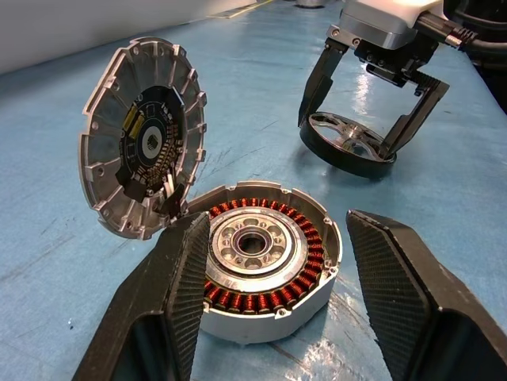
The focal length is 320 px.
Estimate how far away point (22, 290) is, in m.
0.159
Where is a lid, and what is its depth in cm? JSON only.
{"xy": [141, 152], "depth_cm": 12.6}
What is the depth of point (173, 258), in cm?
7.3
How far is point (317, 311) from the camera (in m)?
0.150
